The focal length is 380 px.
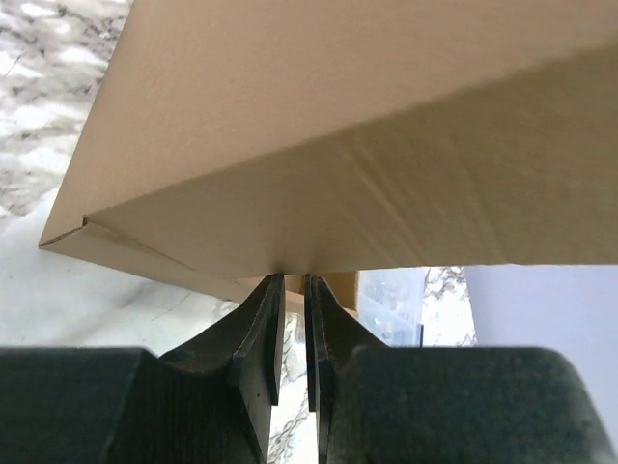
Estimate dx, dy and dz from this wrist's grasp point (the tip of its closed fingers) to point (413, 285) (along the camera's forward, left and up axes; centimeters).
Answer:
(23.2, -10.9, -3.0)

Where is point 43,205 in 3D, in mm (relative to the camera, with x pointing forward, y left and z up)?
(183, 131, 15)

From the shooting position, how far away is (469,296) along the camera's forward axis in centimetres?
63.9

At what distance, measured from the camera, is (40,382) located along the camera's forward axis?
0.03 metres

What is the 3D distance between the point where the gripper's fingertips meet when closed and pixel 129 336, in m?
0.12

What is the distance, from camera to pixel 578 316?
1.840 ft

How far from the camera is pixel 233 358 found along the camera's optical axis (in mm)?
71

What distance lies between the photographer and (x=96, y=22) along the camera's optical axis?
214mm

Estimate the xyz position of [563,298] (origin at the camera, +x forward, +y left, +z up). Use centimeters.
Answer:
(56.8, -38.1, -9.3)

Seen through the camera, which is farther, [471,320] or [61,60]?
[471,320]

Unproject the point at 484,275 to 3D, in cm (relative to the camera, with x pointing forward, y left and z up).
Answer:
(62.4, -28.5, -6.3)

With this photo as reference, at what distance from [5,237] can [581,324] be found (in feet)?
2.24

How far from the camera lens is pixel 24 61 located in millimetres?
185

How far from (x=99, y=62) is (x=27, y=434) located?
238 mm

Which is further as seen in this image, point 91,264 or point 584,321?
point 584,321

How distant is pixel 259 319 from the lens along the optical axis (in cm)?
9.6

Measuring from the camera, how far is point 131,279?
8.32 inches

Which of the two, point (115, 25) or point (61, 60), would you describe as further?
point (115, 25)

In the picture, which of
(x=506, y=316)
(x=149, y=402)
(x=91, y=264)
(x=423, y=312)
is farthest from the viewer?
(x=506, y=316)

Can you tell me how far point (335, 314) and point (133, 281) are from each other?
154 mm

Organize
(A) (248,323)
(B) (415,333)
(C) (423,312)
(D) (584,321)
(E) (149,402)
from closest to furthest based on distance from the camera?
1. (E) (149,402)
2. (A) (248,323)
3. (B) (415,333)
4. (C) (423,312)
5. (D) (584,321)

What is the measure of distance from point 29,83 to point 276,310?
0.17 m

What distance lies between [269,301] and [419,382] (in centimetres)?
8.4

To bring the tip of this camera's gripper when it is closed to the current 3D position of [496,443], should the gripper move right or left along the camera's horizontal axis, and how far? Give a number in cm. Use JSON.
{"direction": "right", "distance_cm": 2.1}

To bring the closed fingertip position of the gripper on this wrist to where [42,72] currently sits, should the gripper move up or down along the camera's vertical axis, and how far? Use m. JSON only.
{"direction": "up", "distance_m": 0.103}

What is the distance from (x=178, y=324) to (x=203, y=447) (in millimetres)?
189

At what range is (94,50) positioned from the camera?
0.693 feet
